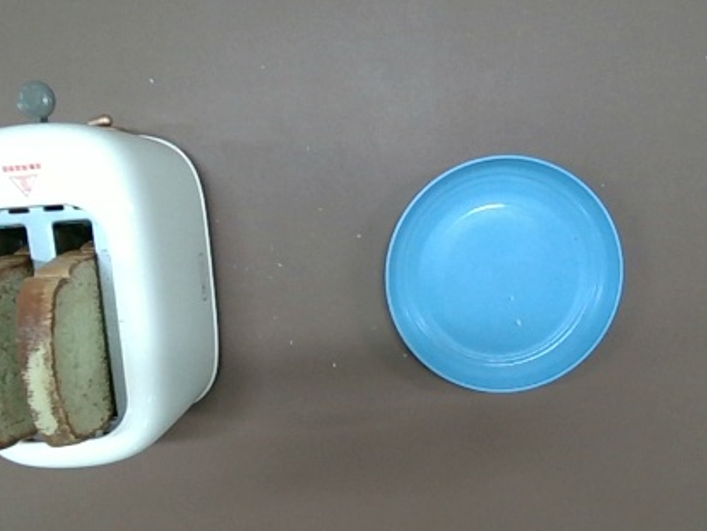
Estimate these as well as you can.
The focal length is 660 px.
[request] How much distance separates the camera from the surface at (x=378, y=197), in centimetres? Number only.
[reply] 56.4
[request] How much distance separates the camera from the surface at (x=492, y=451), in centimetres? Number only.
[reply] 58.1
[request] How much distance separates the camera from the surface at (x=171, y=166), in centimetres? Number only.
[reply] 50.1
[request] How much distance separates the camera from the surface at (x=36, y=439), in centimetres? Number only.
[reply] 42.5
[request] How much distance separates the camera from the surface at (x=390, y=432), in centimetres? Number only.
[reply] 58.2
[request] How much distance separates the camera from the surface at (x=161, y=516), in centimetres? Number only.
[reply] 59.4
